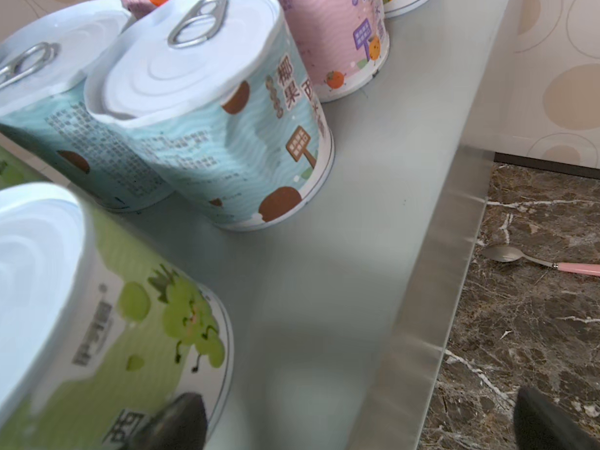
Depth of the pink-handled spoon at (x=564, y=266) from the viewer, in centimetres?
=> Around 38.6 centimetres.
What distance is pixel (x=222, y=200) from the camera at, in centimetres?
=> 13.7 centimetres or so.
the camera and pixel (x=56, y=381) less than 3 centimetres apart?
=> No
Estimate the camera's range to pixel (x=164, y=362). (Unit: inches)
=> It's about 3.8 inches away.
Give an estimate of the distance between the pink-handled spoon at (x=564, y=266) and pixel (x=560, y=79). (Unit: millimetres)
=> My estimate is 246 millimetres.
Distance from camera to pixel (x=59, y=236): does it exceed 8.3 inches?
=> No
